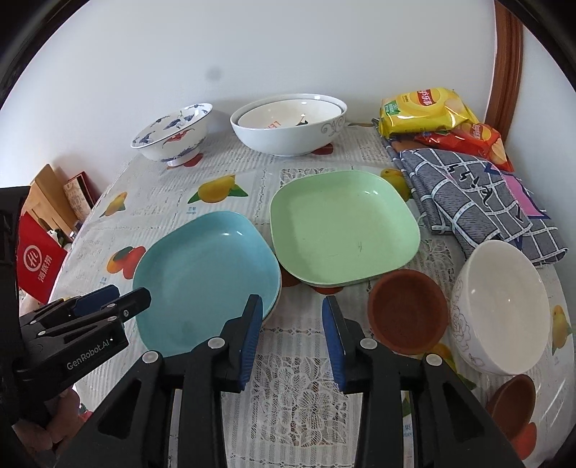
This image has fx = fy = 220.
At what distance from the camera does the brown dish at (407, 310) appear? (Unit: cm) Roughly 16.9 cm from the viewpoint.
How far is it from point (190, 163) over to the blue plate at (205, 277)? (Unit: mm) approx 271 mm
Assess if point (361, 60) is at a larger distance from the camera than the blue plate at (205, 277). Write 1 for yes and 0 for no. 1
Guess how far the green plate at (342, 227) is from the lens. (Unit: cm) It's 24.0 cm away.
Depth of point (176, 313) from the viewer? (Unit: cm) It's roughly 19.0 cm from the lens.
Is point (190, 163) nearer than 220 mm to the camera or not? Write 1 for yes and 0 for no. 0
